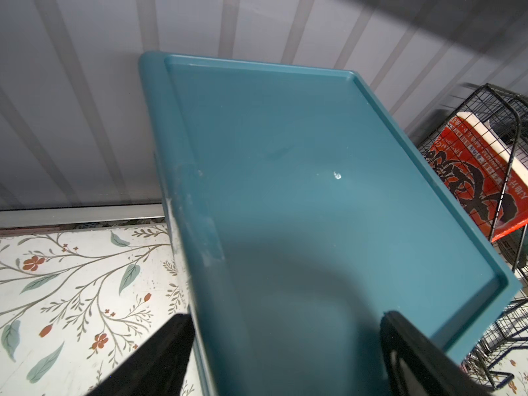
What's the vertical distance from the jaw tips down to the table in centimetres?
21.2 cm
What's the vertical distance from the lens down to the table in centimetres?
31.3 cm
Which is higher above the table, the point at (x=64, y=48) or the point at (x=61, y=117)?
the point at (x=64, y=48)
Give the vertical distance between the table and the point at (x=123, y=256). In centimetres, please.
0.0 cm
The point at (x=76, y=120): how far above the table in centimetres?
12.1 cm
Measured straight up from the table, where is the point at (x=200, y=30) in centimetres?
21.7 cm
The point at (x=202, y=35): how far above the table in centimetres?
21.4 cm
